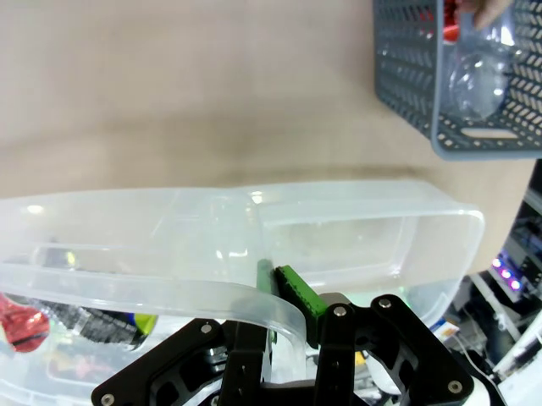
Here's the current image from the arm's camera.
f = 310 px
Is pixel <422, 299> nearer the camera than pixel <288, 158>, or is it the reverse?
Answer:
pixel <288, 158>
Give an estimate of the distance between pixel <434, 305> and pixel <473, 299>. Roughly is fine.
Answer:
181 centimetres
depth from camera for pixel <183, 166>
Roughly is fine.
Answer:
31 centimetres
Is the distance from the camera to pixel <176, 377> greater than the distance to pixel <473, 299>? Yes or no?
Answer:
no
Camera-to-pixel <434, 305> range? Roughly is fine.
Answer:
36 centimetres
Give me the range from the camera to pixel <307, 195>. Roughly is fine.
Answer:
30 centimetres
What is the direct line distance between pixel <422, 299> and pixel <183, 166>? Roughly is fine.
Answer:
36 centimetres
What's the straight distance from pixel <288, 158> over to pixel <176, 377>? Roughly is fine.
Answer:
26 centimetres
